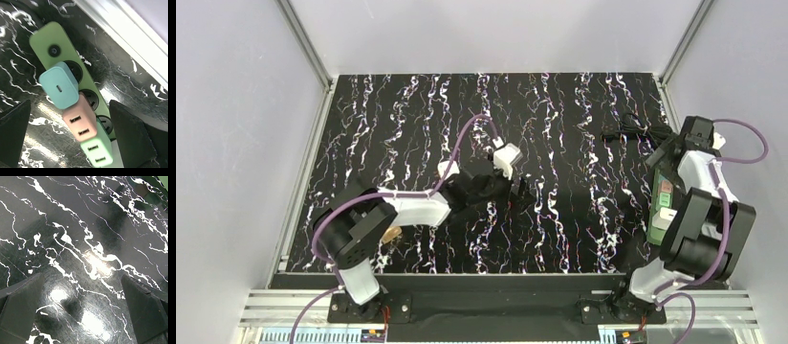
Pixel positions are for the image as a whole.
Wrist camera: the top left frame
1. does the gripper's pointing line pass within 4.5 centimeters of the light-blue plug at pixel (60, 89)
Yep
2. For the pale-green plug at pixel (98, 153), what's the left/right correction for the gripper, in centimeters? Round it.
Right 3 centimeters
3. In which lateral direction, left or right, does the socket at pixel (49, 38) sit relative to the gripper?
Left
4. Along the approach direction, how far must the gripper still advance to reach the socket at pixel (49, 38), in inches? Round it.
3 inches
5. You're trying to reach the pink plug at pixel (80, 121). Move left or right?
Right
